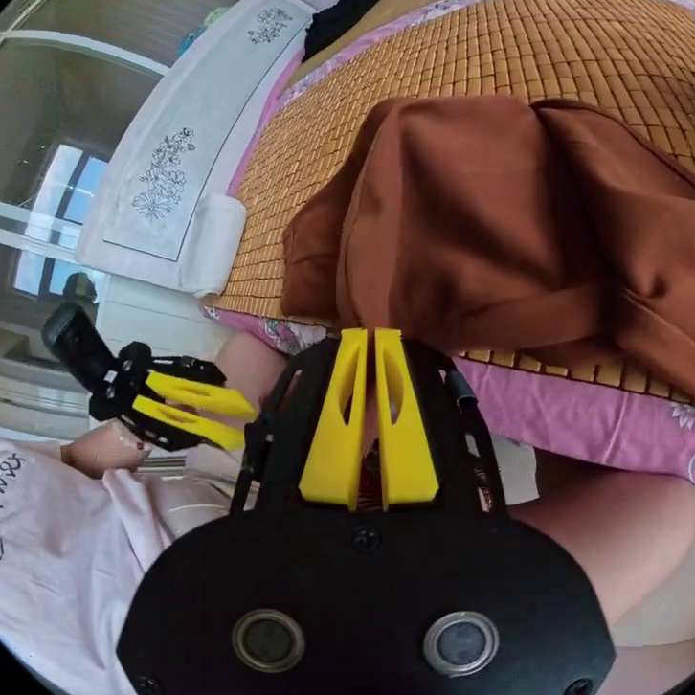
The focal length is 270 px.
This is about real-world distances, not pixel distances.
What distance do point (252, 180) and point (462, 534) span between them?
1.014m

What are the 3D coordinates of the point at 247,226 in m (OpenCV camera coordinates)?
(-0.292, -0.341, 0.697)

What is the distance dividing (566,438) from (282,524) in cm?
24.7

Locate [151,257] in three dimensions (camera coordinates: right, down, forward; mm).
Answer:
(-807, -351, 899)

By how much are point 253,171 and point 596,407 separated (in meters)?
1.076

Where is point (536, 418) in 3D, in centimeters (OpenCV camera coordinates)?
(16.5, 6.6, 19.7)

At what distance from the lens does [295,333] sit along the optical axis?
44.8 cm

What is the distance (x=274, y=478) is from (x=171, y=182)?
4.246 feet

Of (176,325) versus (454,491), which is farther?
(176,325)

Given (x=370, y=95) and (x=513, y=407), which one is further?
(x=370, y=95)

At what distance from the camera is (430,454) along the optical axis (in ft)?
0.221

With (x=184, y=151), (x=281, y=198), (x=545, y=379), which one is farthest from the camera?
(x=184, y=151)

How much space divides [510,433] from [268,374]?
44.6 centimetres

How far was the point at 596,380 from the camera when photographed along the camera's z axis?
0.156 metres

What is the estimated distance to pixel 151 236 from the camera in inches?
34.69

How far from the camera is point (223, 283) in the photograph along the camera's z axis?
0.698m

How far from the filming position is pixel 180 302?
1097mm

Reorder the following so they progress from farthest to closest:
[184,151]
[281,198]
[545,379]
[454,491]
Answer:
[184,151]
[281,198]
[545,379]
[454,491]

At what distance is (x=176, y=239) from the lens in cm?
93.9

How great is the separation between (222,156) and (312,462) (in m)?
1.350

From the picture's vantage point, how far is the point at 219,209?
63.1 centimetres

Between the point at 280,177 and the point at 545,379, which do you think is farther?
the point at 280,177

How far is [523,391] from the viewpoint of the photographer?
203 millimetres
